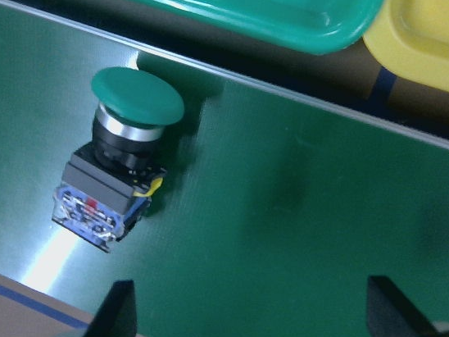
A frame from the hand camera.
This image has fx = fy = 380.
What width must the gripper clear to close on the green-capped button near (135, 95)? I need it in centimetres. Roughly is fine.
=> 4 cm or so.
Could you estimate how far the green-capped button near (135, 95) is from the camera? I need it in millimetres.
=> The camera is 152 mm from the green-capped button near (135, 95).
